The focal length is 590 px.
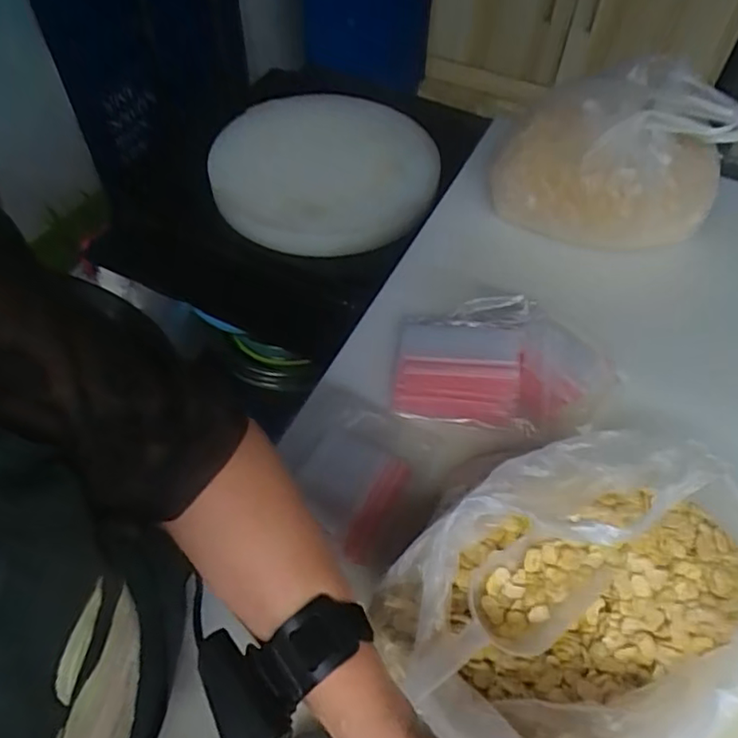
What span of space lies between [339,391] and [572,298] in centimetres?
41.5

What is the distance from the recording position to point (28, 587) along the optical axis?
24.1 cm

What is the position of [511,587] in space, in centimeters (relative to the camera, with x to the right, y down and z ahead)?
(12.6, 19.4, 52.5)

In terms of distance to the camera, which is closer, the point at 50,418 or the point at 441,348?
the point at 50,418

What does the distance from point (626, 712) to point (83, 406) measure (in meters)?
0.432

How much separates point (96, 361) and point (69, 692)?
15.1 centimetres

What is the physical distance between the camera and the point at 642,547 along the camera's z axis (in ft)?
1.764

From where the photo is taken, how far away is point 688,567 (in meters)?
0.528

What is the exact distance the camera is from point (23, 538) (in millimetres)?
241

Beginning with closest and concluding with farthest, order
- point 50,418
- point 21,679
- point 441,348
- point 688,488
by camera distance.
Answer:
point 21,679
point 50,418
point 688,488
point 441,348

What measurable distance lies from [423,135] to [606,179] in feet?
1.839

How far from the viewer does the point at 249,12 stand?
2440mm

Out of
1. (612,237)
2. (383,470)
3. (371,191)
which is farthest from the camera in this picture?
(371,191)

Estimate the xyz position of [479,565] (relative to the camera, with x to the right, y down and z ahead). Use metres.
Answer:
(0.099, 0.176, 0.529)

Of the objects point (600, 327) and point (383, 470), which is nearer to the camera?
point (383, 470)

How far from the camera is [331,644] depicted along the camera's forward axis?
32.0cm

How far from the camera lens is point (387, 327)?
752 mm

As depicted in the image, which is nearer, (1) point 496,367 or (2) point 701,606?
(2) point 701,606

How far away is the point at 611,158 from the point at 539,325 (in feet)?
0.702

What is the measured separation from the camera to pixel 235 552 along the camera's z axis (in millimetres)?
340

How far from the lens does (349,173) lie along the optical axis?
115.2 cm

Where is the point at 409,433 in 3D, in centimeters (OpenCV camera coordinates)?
(4.6, 7.4, 68.2)

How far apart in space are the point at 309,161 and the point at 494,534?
891 mm
